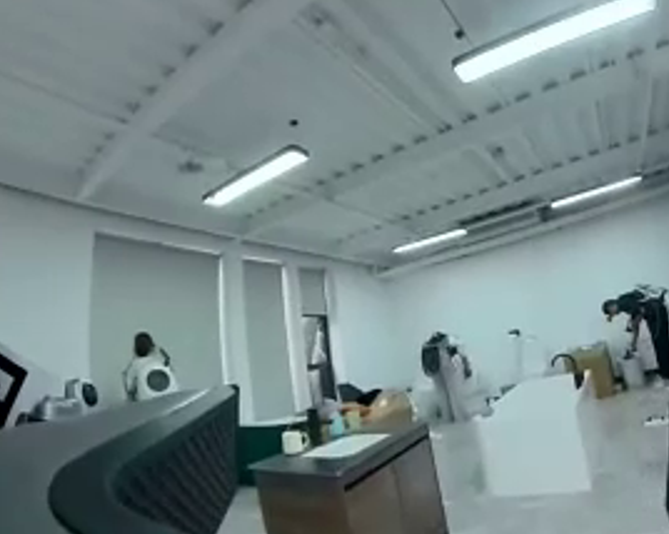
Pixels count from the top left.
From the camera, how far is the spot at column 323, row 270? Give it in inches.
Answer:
255.6 in.
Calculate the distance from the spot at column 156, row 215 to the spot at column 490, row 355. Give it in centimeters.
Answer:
458.5 cm.
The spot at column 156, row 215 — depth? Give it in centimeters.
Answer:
399.1 cm.
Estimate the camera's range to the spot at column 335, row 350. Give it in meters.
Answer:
5.851 m.
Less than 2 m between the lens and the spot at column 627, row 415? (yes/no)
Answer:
No.
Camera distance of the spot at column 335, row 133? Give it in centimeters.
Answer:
298.2 cm.
